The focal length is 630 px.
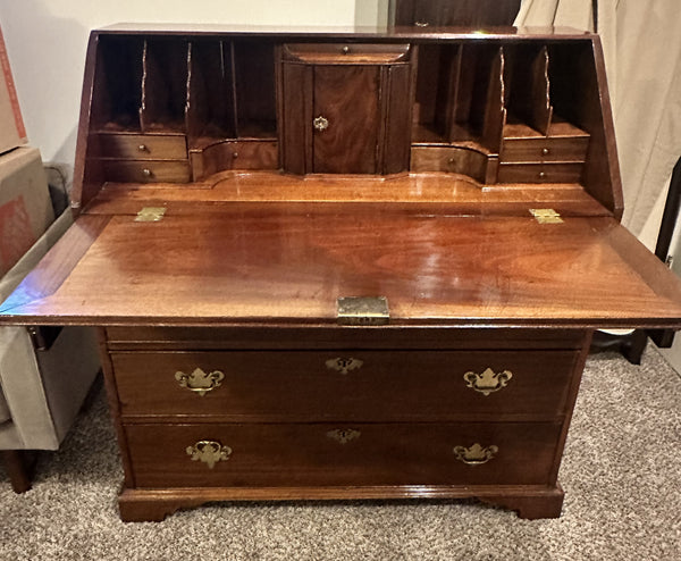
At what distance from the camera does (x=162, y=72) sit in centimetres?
154

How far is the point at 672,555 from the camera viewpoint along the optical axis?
1470 mm

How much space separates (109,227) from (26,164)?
439mm

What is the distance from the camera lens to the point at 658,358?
2.15 metres

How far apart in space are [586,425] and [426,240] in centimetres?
95

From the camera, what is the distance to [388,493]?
152cm

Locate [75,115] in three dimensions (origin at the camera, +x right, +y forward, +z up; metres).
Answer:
(-0.77, 1.84, 0.48)

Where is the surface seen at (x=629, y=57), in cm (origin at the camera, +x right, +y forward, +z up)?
(79, 173, 61)

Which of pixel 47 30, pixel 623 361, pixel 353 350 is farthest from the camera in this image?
pixel 623 361

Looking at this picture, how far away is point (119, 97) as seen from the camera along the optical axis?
1547mm

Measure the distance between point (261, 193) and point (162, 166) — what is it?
0.80ft

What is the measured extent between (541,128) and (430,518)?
0.98m

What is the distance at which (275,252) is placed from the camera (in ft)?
4.01

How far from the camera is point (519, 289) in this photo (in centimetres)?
111

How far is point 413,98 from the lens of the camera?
1.48 metres

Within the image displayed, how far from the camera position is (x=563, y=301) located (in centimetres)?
108

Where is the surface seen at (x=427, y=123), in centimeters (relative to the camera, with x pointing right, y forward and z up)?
(22, 163, 41)

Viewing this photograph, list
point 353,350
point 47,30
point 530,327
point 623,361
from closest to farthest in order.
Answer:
point 530,327 → point 353,350 → point 47,30 → point 623,361

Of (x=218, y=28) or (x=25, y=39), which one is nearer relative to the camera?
(x=218, y=28)

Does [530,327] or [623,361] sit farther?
[623,361]

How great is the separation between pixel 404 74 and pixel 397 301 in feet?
2.06

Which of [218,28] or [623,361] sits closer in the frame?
[218,28]

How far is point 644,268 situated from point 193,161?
99 cm
